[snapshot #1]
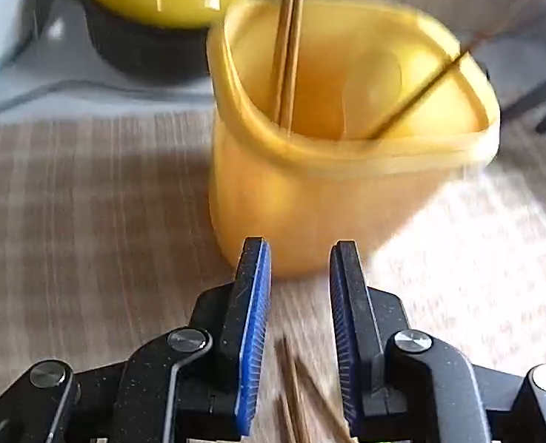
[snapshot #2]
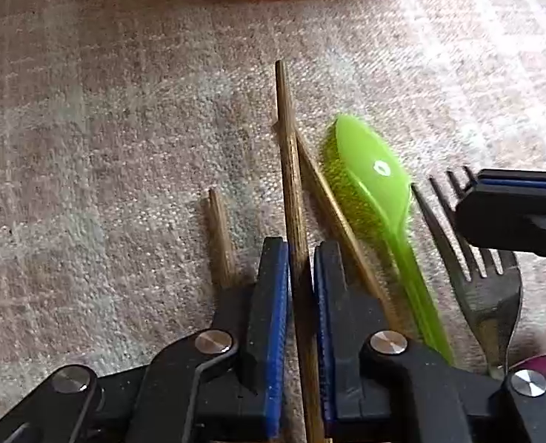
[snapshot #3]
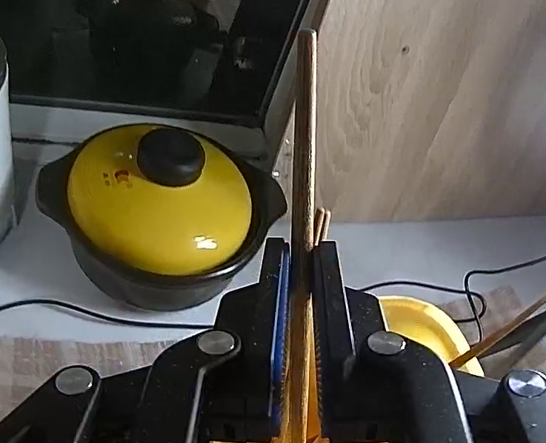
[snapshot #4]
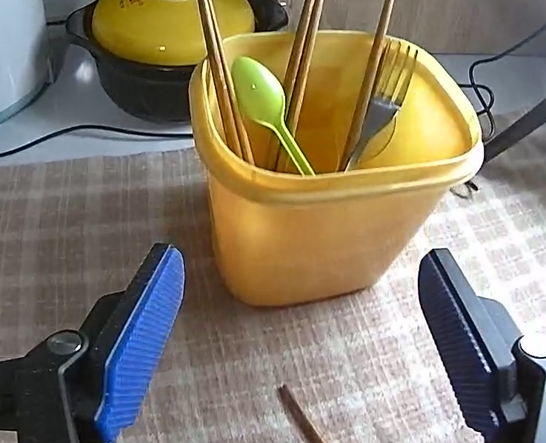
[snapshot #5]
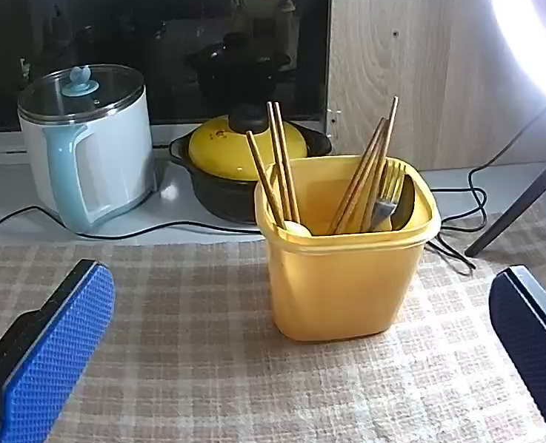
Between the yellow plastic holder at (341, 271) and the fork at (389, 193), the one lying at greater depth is the fork.
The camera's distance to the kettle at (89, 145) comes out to 46.9 centimetres.
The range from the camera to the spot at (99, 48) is 61.4 centimetres.
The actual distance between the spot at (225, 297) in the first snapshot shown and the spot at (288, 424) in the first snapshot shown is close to 17.8 centimetres.
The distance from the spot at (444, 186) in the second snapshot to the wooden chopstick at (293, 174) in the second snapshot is 6.0 centimetres.
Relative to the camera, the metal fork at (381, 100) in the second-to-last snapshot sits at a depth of 27.2 centimetres.
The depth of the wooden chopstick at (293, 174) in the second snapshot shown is 13.5 centimetres.
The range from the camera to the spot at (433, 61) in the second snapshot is 17.1 centimetres.
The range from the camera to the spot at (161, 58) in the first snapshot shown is 31.9 centimetres.
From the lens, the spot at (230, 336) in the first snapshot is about 8.5 centimetres away.
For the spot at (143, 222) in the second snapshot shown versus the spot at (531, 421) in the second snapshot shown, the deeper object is the spot at (143, 222) in the second snapshot shown.
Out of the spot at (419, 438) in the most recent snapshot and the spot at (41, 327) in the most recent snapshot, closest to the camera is the spot at (41, 327) in the most recent snapshot.
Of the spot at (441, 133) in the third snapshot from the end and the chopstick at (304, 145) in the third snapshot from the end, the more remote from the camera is the spot at (441, 133) in the third snapshot from the end.
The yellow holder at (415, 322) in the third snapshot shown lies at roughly 25.8 centimetres from the camera.
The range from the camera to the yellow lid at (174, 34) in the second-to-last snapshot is 31.8 centimetres.
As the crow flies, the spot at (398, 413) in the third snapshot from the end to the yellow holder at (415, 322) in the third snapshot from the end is 19.9 centimetres.
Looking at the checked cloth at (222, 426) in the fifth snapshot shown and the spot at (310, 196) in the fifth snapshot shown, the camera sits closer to the checked cloth at (222, 426) in the fifth snapshot shown.
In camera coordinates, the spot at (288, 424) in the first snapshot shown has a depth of 24.5 centimetres.
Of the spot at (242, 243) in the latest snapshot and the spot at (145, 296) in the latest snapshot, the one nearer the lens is the spot at (145, 296) in the latest snapshot.
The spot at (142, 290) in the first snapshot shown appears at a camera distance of 26.9 centimetres.
